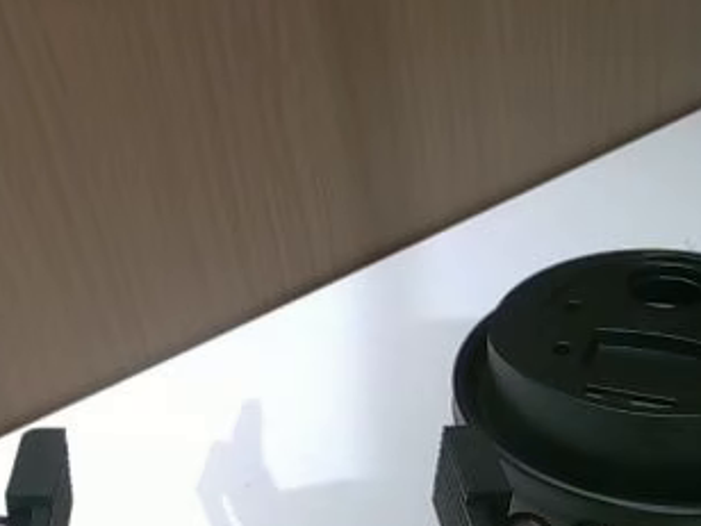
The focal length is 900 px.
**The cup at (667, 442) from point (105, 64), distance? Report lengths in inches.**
10.2

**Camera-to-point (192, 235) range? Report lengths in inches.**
15.9

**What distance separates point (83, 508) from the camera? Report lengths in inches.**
13.5

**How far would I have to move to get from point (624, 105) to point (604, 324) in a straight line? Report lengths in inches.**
14.4

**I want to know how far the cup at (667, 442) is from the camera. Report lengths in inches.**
6.9

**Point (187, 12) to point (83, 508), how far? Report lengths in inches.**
8.1

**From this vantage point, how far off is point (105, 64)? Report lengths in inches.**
13.8

